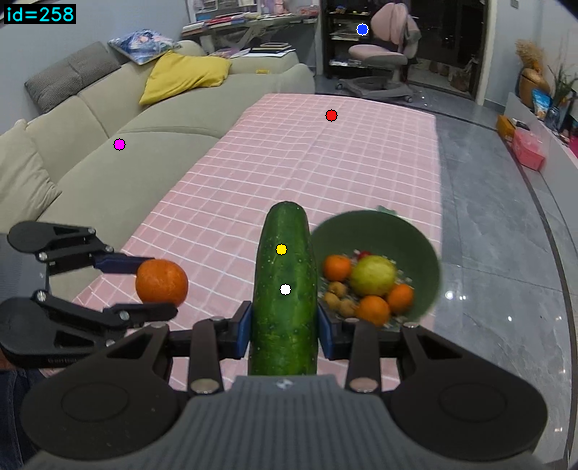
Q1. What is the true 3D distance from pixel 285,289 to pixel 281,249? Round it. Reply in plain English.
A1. It comes to 0.02 metres.

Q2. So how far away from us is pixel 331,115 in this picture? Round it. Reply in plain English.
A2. It's about 0.83 metres away.

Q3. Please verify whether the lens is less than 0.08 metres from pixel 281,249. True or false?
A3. False

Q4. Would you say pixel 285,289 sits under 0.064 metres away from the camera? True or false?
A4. False

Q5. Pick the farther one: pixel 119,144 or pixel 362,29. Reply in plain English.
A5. pixel 362,29

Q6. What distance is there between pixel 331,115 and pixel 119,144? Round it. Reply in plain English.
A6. Estimated: 0.81 metres.

